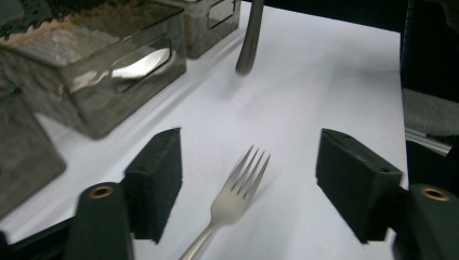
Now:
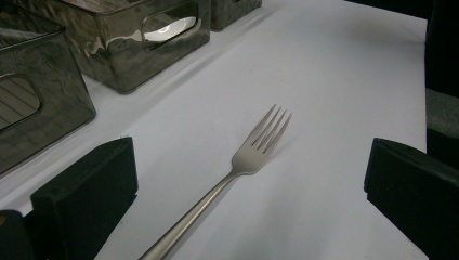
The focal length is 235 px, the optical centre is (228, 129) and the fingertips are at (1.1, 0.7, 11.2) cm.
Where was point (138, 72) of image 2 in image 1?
[110, 114]
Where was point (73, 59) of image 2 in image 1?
[32, 117]
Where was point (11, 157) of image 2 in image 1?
out of view
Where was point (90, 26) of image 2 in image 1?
[51, 79]
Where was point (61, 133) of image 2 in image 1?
[27, 193]
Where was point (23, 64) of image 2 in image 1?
out of view
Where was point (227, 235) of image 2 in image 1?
out of view
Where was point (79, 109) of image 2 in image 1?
[47, 164]
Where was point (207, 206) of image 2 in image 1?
out of view
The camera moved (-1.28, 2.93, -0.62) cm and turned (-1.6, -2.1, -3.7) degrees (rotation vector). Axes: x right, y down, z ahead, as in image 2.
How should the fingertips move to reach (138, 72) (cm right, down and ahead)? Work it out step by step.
Match in image 1: (110, 114)
Lens distortion: small
Without the rotation = (110, 114) rotated by (1.6, 2.1, 3.7) degrees = (122, 101)
Disparity in y = 101 - 72 = 29 px
Pixels from centre = 101 - 129 = -28 px
Depth = (focal length * move down - pixels from centre * move ahead) / disparity = (235 * 2.93 - (-28) * (-0.62)) / 29 = (688.55 - 17.36) / 29 = 671.19 / 29 = 23.1 cm
Right of the camera = (x - centre x) * depth / focal length = (138 - 228) * 23.1 / 235 = -8.8 cm
Down from the camera = (y - centre y) * depth / focal length = (72 - 129) * 23.1 / 235 = -5.6 cm
From the fingertips = (right, down, depth) - fingertips = (-8.8, -5.6, 23.1) - (1.1, 0.7, 11.2) = (-9.9, -6.3, 11.9) cm
Between the fingers? no
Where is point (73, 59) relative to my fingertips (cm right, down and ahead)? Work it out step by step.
Match in image 1: (32, 117)
Lens distortion: small
Without the rotation = (32, 117) rotated by (1.6, 2.1, 3.7) degrees = (47, 99)
Disparity in y = 99 - 59 = 40 px
Pixels from centre = 99 - 129 = -30 px
Depth = (focal length * move down - pixels from centre * move ahead) / disparity = (235 * 2.93 - (-30) * (-0.62)) / 40 = (688.55 - 18.6) / 40 = 669.95 / 40 = 16.7 cm
Right of the camera ≈ -11.1 cm
Down from the camera ≈ -5.1 cm
From the fingertips = (right, down, depth) - fingertips = (-11.1, -5.1, 16.7) - (1.1, 0.7, 11.2) = (-12.2, -5.8, 5.5) cm
Between the fingers? no
